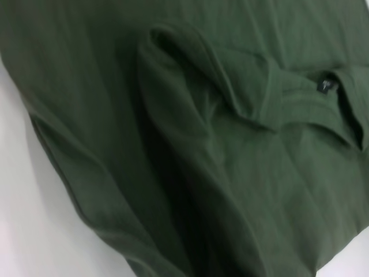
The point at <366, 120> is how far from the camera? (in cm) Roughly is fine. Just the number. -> 39
